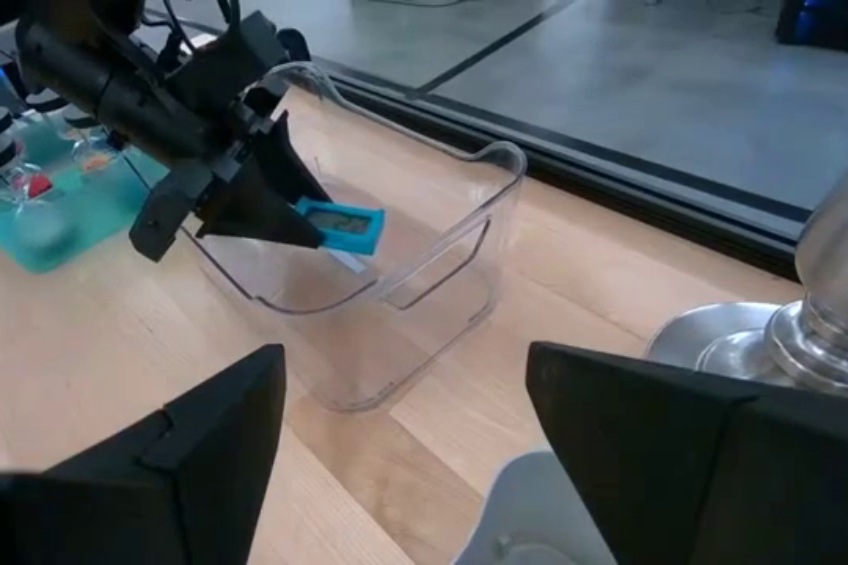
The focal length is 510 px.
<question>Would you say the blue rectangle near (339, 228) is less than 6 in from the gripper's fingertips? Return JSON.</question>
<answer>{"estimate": false}</answer>
